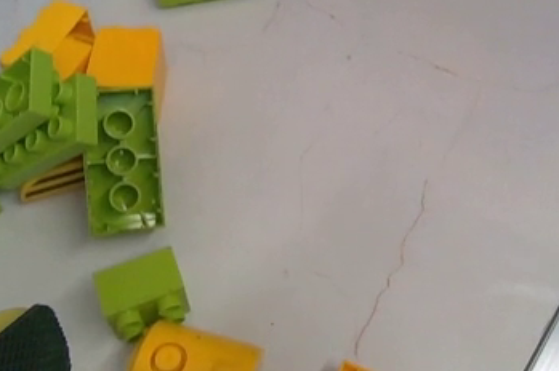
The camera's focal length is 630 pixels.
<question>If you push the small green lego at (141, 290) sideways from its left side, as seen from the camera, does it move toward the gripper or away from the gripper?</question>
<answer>toward the gripper</answer>
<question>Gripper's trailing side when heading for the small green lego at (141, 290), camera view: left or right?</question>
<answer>right</answer>
